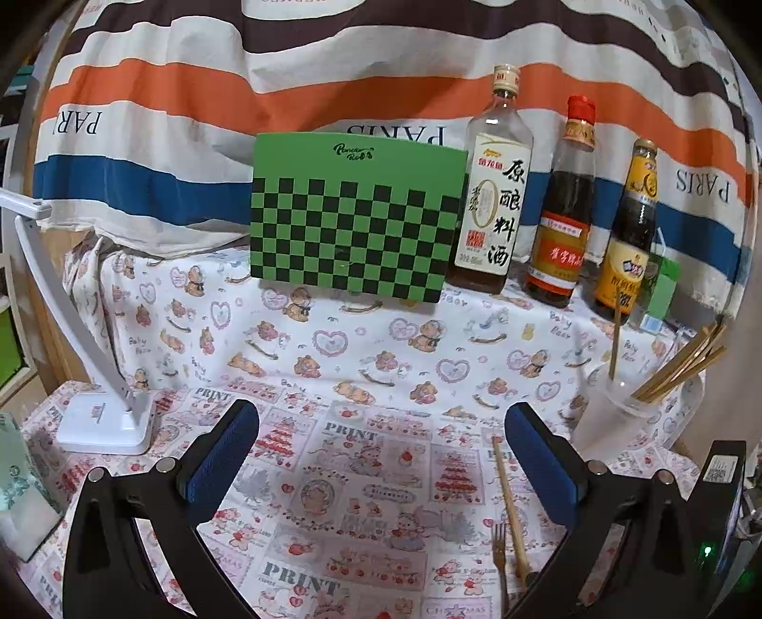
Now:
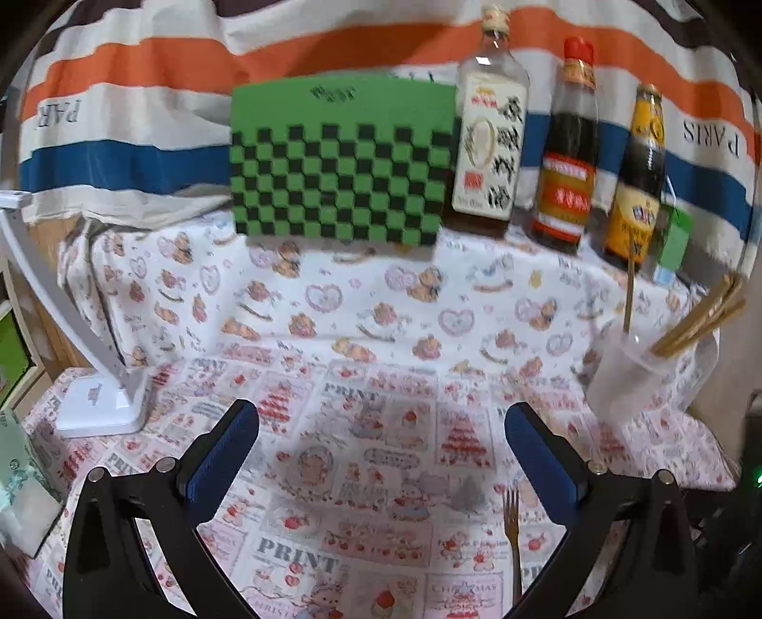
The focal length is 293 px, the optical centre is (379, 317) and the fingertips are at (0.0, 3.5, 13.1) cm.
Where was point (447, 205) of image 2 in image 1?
[451, 263]
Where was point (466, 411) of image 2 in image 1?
[458, 452]
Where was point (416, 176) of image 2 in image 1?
[424, 237]
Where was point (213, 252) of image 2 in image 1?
[225, 289]
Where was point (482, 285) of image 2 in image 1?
[478, 337]
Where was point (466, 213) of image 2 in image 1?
[467, 268]
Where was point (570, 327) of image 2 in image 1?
[559, 374]
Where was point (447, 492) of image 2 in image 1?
[440, 525]
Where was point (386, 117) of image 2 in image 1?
[401, 180]
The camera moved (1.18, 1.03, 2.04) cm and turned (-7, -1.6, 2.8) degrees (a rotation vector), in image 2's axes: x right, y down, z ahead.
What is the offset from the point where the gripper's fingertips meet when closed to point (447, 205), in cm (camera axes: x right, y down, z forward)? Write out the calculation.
In image 1: (451, 263)
Lens distortion: too large to triangulate
Depth by eye ≈ 26.1 cm
Right of the camera ≈ 6.6 cm
Down from the camera ≈ -10.7 cm
Offset = (right, down, depth) - fingertips = (6.6, -10.7, 26.1) - (0.0, 3.5, 13.1) = (6.6, -14.2, 13.0) cm
Between the fingers? no
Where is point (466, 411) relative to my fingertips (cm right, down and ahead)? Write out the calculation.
In image 1: (458, 452)
Lens distortion: too large to triangulate
Depth by eye ≈ 26.7 cm
Right of the camera ≈ 8.5 cm
Down from the camera ≈ 9.2 cm
Offset = (right, down, depth) - fingertips = (8.5, 9.2, 26.7) - (0.0, 3.5, 13.1) = (8.5, 5.7, 13.6) cm
Between the fingers? no
